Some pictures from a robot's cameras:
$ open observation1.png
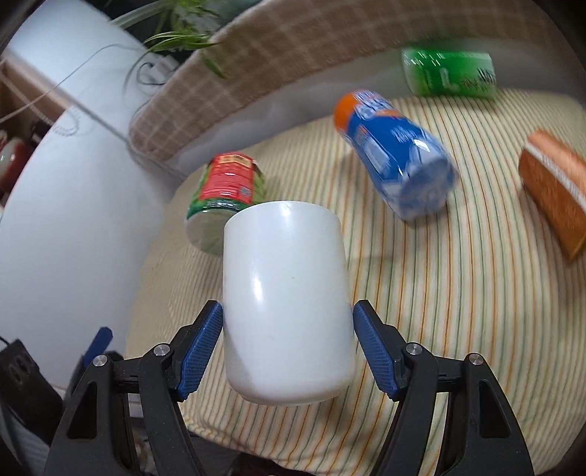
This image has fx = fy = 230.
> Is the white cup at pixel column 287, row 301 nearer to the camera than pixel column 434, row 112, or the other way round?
The white cup at pixel column 287, row 301 is nearer.
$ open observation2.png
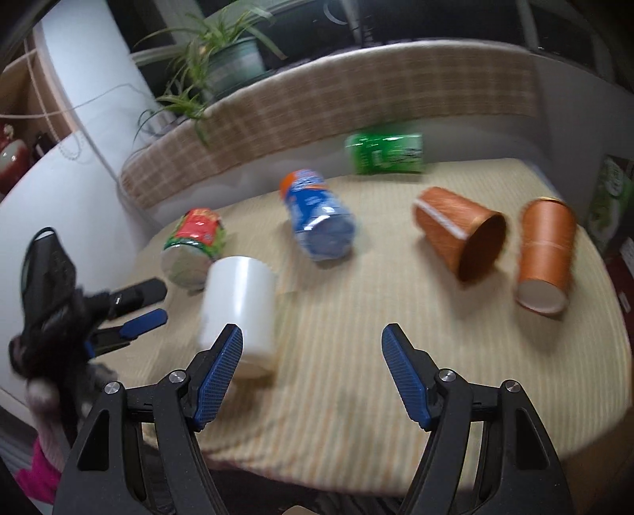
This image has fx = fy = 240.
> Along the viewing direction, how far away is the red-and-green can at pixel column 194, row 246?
It's roughly 27.2cm from the lens.
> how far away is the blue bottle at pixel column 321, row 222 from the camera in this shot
Close to 23.3cm.
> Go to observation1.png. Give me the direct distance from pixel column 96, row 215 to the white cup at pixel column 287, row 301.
Roughly 52.7cm in a straight line.
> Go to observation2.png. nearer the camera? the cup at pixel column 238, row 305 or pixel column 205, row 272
Should be the cup at pixel column 238, row 305.
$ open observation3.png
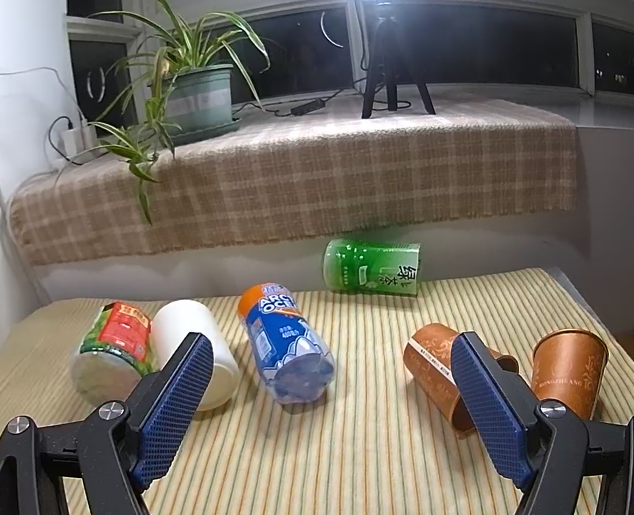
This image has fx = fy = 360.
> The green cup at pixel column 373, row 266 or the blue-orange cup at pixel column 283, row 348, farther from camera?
The green cup is more distant.
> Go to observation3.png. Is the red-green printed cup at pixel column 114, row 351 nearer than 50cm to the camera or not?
yes
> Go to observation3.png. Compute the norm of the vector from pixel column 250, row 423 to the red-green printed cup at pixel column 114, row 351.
The distance is about 13.8cm.
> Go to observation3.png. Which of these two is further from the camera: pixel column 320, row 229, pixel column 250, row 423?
It's pixel column 320, row 229.
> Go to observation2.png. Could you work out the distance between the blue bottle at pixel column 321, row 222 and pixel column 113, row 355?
It's about 41.4cm.
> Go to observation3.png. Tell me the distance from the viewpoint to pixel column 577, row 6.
The depth is 82.8cm.
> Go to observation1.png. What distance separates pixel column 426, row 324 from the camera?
13.1cm, roughly.
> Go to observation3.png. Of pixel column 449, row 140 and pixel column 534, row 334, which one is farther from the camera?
Pixel column 449, row 140 is further away.
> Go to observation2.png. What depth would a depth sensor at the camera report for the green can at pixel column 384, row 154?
It's 31.7cm away.
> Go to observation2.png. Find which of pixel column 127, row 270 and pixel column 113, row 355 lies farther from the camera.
Pixel column 127, row 270 is deeper.
